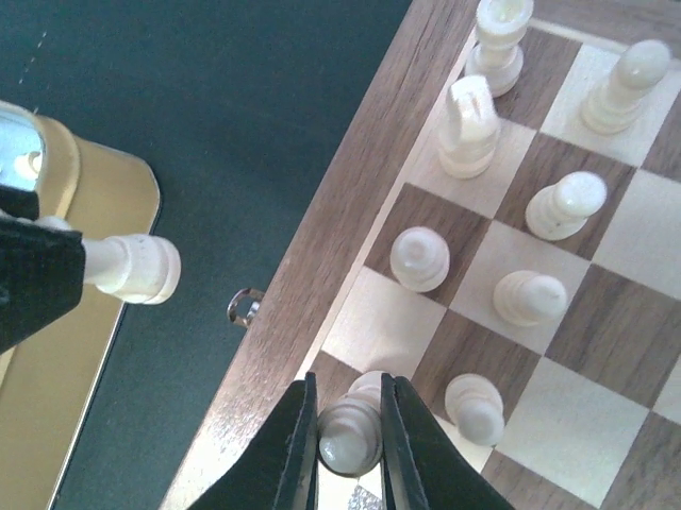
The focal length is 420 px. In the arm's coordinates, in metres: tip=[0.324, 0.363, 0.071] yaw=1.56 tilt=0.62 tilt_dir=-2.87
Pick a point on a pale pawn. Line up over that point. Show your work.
Pale pawn: at (557, 213)
Going straight down, the gripper lands at: (348, 400)
Error right in the picture ≈ 0.052 m
Error up in the picture ≈ 0.045 m
Picture right, in the arm's axes = (cos(yaw), sin(yaw)) = (cos(1.56), sin(1.56)) = (0.011, 1.000)
Picture up, in the arm's axes = (-sin(yaw), cos(yaw)) = (-1.000, 0.011)
Move = error right · picture right + error up · picture up = 0.052 · (0.011, 1.000) + 0.045 · (-1.000, 0.011) = (-0.044, 0.052) m
New position = tip + move = (0.324, 0.363) + (-0.044, 0.052) = (0.280, 0.415) m
Length of the move = √((-0.044)² + 0.052²) = 0.068 m
Already lined up (within 0.02 m)? 0.068 ≥ 0.02, so no
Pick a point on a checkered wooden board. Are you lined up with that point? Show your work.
Checkered wooden board: at (587, 381)
Going straight down, the gripper lands at: (348, 400)
Error right in the picture ≈ 0.062 m
Error up in the picture ≈ 0.000 m
Picture right, in the arm's axes = (cos(yaw), sin(yaw)) = (cos(1.56), sin(1.56)) = (0.011, 1.000)
Picture up, in the arm's axes = (-sin(yaw), cos(yaw)) = (-1.000, 0.011)
Move = error right · picture right + error up · picture up = 0.062 · (0.011, 1.000) + 0.000 · (-1.000, 0.011) = (0.001, 0.062) m
New position = tip + move = (0.324, 0.363) + (0.001, 0.062) = (0.325, 0.425) m
Length of the move = √(0.001² + 0.062²) = 0.062 m
Lined up (within 0.02 m)? 0.062 ≥ 0.02, so no
